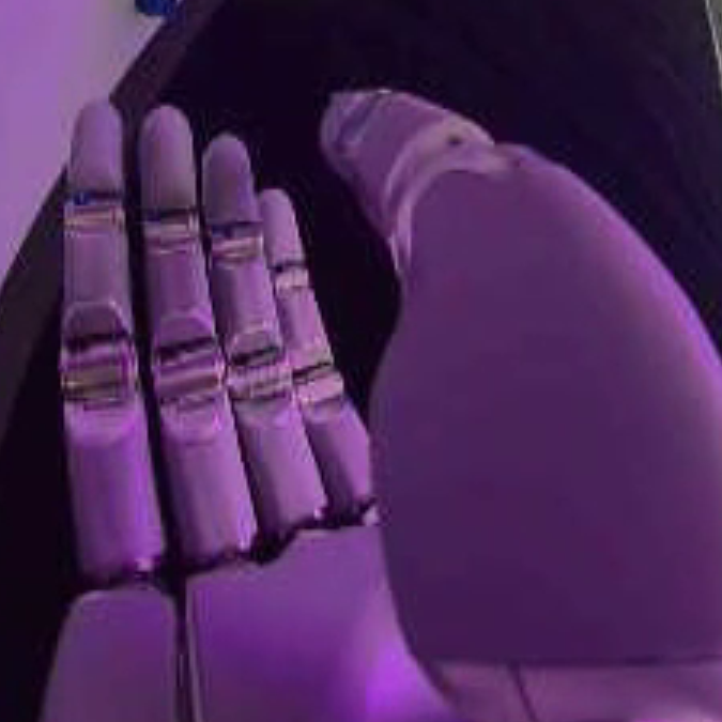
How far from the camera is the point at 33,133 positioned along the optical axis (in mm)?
173

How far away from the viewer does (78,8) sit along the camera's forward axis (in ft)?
0.52

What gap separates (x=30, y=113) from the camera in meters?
0.16

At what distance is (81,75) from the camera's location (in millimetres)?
192

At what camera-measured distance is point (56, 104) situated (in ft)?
0.60

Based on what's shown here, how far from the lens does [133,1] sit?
0.668ft
